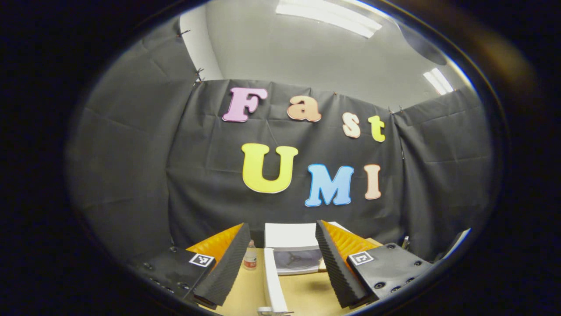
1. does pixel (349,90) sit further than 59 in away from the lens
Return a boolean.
true
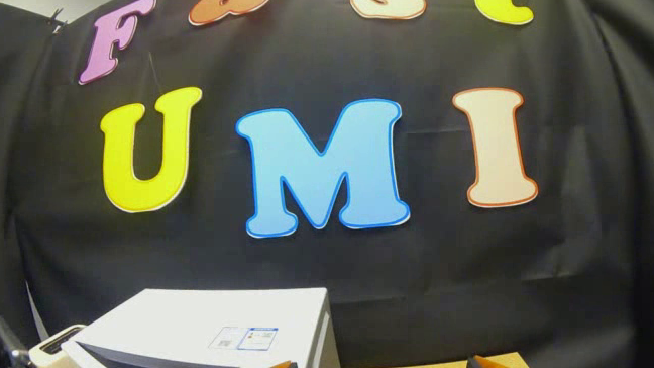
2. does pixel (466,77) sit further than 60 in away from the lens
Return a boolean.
false
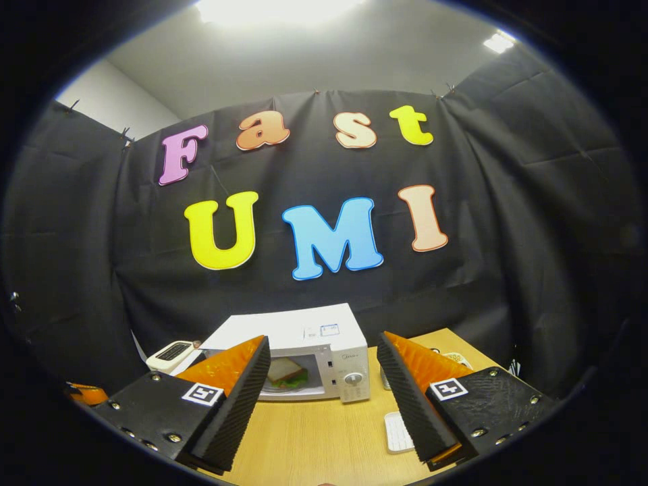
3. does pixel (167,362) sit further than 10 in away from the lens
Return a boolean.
true
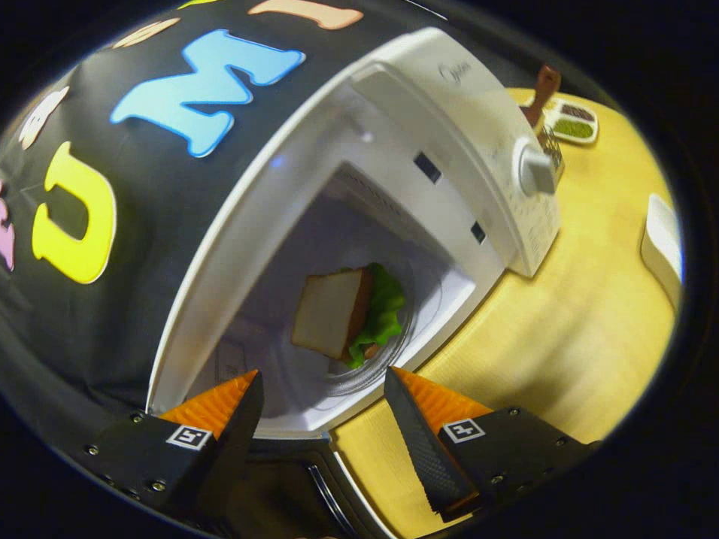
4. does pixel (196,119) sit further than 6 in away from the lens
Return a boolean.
true
